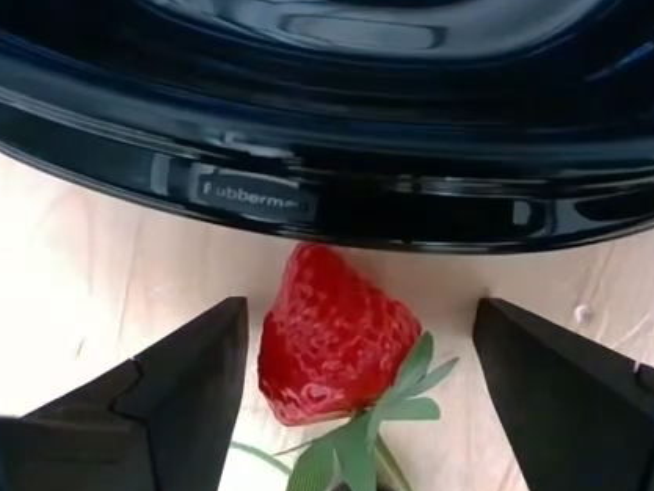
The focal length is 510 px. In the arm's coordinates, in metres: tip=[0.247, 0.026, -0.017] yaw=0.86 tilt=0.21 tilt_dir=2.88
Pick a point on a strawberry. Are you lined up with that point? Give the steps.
Strawberry: at (330, 336)
Going straight down, the gripper lands at: (352, 323)
Offset right in the picture ≈ -0.004 m
Offset up in the picture ≈ 0.005 m (as if seen from straight overhead; perspective puts the point's pixel below the landing spot)
Picture right, in the arm's axes = (cos(yaw), sin(yaw)) = (cos(0.86), sin(0.86)) = (0.652, 0.758)
Picture up, in the arm's axes = (-sin(yaw), cos(yaw)) = (-0.758, 0.652)
Move = offset right * picture right + offset up * picture up = -0.004 * (0.652, 0.758) + 0.005 * (-0.758, 0.652) = (-0.006, 0.000) m
New position = tip + move = (0.247, 0.026) + (-0.006, 0.000) = (0.241, 0.026) m
Distance to move = sqrt((-0.006)^2 + 0.000^2) = 0.006 m
Lined up (within 0.02 m)? 0.006 < 0.02, so yes
